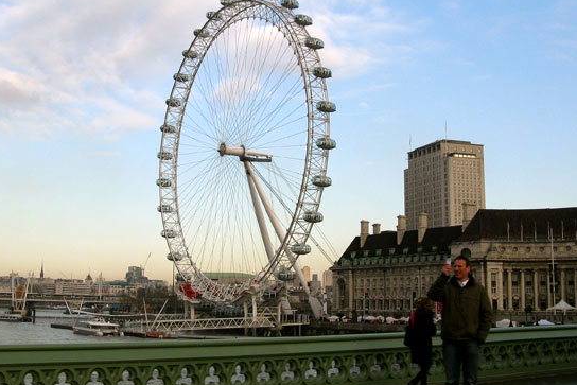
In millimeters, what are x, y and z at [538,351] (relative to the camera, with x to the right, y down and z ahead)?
(4946, 3150, 14950)

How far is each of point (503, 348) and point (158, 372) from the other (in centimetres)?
693

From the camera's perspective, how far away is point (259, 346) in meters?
11.4

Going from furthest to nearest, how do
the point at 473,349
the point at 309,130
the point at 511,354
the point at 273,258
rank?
the point at 273,258, the point at 309,130, the point at 511,354, the point at 473,349

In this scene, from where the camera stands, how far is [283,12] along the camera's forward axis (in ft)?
184

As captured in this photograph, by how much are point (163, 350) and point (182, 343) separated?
0.31 meters

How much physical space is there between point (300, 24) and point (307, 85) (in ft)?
15.2

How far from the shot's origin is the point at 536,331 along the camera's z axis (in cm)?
1504

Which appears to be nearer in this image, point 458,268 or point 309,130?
point 458,268

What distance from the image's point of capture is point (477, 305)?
32.7ft

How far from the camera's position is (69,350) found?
994 centimetres

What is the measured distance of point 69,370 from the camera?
392 inches

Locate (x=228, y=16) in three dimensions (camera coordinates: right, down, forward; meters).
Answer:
(-4.92, -14.46, 61.32)

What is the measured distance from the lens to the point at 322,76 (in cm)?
5514

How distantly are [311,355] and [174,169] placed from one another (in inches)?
2403

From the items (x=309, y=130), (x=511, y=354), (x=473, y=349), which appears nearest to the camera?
(x=473, y=349)

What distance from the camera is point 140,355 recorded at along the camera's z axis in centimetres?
1041

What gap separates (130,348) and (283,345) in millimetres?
2452

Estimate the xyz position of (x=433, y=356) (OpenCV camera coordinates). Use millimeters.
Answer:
(2577, 2926, 13414)

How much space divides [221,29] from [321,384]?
175 feet

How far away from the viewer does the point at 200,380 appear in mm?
10786

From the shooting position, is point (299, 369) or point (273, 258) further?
point (273, 258)
